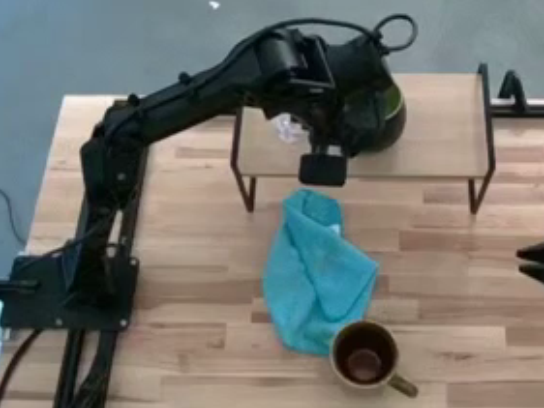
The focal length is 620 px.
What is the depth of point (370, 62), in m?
0.70
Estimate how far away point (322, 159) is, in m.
0.81
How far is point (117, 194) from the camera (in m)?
0.72
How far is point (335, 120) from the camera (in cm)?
77.4
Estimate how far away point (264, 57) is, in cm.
65.5
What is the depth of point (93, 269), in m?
0.90
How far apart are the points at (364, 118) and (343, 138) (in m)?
0.06
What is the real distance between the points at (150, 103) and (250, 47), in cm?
12.8
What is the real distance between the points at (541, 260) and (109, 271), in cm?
64.0
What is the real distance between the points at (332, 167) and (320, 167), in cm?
1.6
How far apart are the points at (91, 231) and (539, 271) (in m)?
0.61
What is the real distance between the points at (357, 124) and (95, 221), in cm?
36.2
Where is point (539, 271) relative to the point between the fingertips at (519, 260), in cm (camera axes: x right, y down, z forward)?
2.2, 1.4, -2.2
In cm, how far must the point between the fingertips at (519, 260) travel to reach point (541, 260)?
4.1
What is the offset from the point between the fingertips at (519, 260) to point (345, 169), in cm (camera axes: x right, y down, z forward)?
-24.9, -12.7, -6.6
